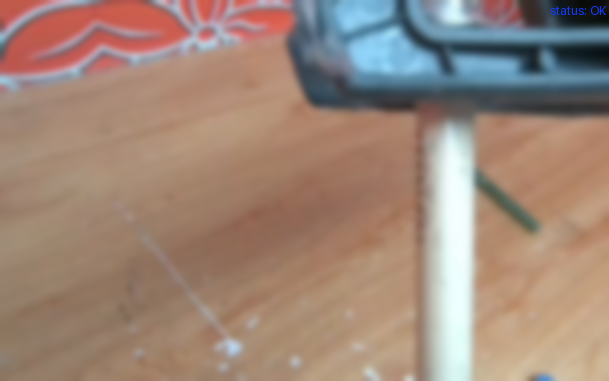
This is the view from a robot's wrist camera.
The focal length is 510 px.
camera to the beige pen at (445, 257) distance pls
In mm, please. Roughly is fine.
81 mm.
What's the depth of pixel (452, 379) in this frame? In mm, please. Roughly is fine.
84 mm.
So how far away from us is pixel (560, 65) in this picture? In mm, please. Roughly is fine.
72 mm.
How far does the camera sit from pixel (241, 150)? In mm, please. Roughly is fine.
528 mm.
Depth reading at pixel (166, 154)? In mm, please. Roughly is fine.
523 mm.
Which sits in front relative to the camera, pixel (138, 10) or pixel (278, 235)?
Pixel (278, 235).
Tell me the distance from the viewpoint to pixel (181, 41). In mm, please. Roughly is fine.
677 mm.
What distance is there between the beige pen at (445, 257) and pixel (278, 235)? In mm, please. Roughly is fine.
374 mm.
